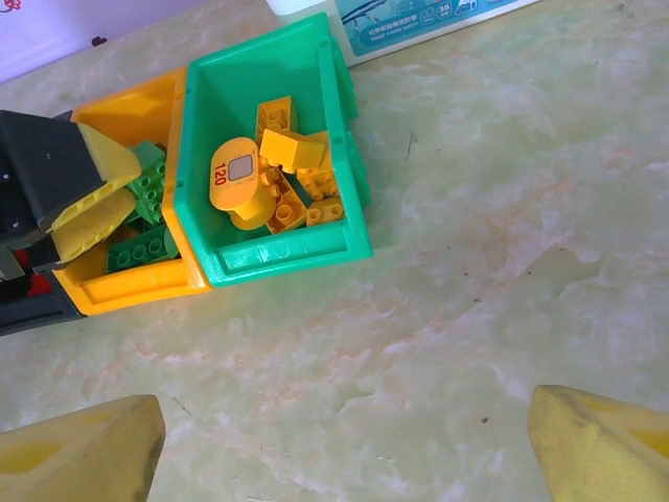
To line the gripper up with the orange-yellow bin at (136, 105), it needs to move 17.7 centimetres left.
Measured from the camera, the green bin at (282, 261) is 27.9 centimetres away.
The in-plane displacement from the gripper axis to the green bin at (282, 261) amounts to 3.9 centimetres left and 5.1 centimetres down.
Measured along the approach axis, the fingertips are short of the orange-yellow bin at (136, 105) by 30.4 centimetres.
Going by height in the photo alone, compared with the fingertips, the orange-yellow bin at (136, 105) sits higher.
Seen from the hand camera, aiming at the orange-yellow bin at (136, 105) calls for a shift up.
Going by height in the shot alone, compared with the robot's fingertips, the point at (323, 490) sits lower.
